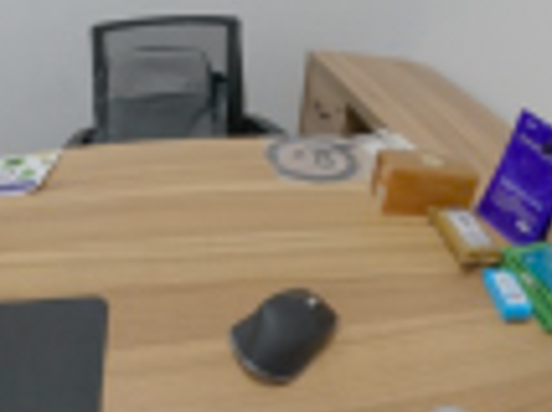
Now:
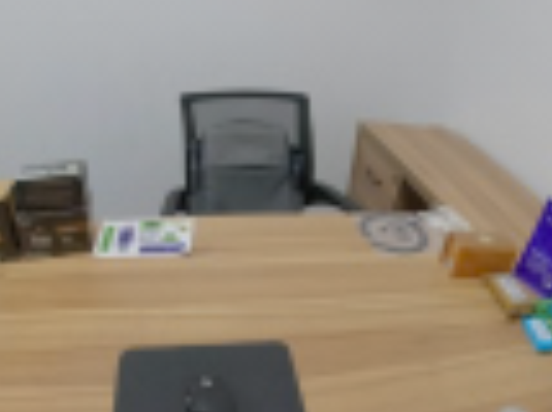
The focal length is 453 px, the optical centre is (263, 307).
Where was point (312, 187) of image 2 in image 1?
[242, 121]
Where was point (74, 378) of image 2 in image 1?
out of view
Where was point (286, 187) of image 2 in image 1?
[206, 119]
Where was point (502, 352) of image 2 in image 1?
[447, 319]
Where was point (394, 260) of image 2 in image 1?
[306, 189]
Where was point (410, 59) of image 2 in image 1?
out of view
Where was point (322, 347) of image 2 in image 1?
[159, 305]
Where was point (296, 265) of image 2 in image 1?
[164, 197]
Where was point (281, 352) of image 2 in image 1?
[100, 312]
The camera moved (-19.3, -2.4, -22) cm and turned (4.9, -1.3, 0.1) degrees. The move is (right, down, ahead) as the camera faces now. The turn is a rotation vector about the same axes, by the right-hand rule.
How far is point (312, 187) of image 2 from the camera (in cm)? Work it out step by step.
Same point in image 1: (242, 121)
Lens distortion: too large to triangulate
Depth ≈ 148.2 cm
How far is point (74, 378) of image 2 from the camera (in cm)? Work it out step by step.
Same point in image 1: out of view, so can't triangulate
Depth ≈ 61.5 cm
